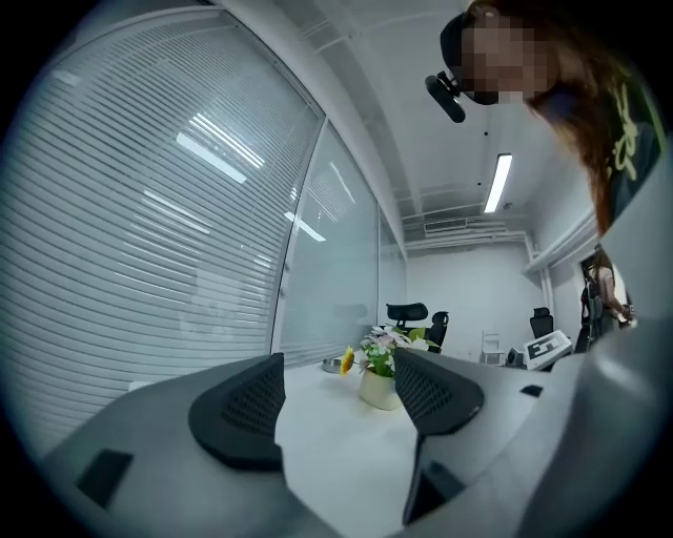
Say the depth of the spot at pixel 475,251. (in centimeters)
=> Around 297.1 cm
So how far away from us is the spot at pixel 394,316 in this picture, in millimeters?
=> Around 1241 mm
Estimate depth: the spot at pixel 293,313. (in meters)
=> Around 0.581 m
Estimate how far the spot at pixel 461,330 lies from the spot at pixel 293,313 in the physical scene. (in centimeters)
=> Around 358.4 cm
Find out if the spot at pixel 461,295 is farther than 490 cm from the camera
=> No
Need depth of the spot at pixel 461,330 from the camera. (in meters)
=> Around 2.686 m
